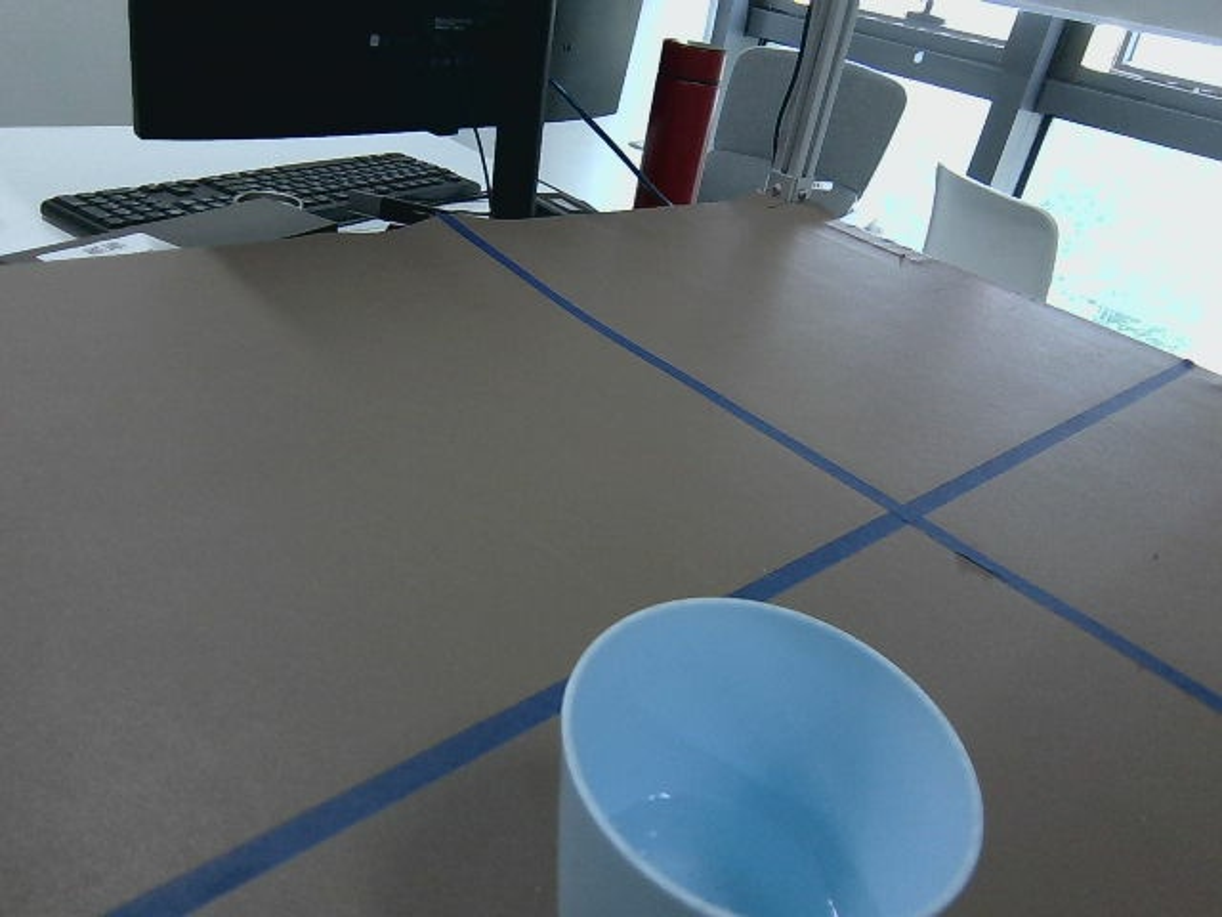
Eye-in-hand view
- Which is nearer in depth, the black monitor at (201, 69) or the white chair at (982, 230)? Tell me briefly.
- Should be the black monitor.
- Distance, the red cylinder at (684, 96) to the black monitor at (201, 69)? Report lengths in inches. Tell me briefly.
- Approximately 17.1 inches.
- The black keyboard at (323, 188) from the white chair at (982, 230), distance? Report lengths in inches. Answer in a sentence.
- My estimate is 43.9 inches.
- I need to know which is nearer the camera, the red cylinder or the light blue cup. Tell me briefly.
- The light blue cup, by the look of it.
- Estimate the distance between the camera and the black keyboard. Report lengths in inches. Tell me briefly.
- 36.9 inches from the camera.
